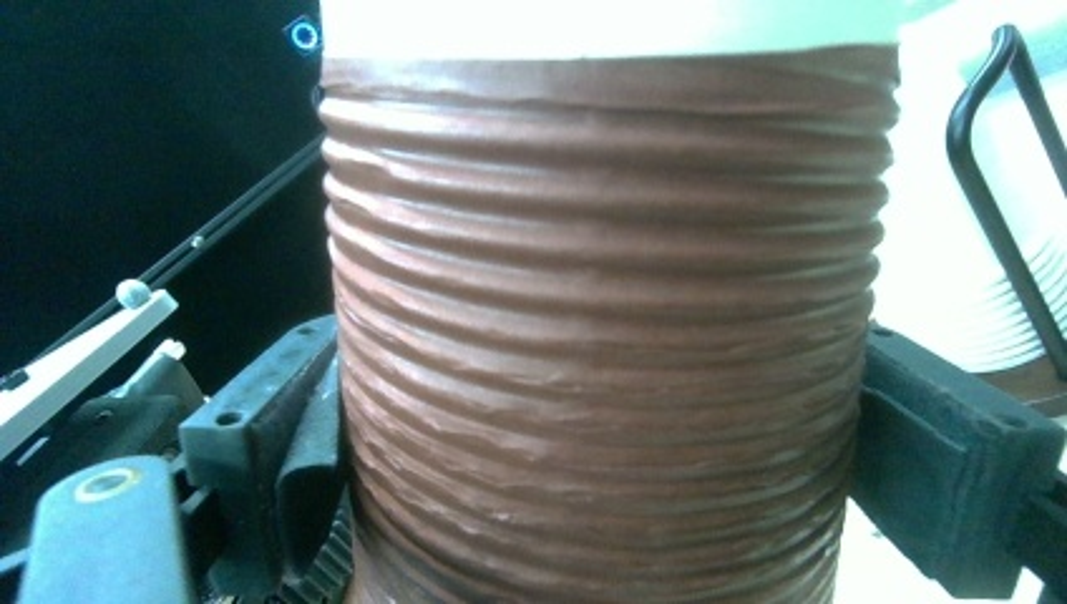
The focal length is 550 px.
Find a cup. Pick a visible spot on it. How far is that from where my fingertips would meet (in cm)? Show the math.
Where the fingertips would meet: at (575, 334), depth ≈ 11.2 cm
Cup: at (605, 313), depth ≈ 5.2 cm
Ahead = object depth - fingertip depth = 5.2 - 11.2 = -6.0 cm
Right of the fingertips ≈ -0.2 cm
Down from the fingertips ≈ -0.5 cm
Total distance = sqrt(ahead^2 + right^2 + down^2) = sqrt((-6.0)^2 + (-0.2)^2 + (-0.5)^2) = 6.0 cm
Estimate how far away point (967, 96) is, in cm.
17.2
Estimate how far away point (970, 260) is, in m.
0.206
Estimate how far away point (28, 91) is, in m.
0.993
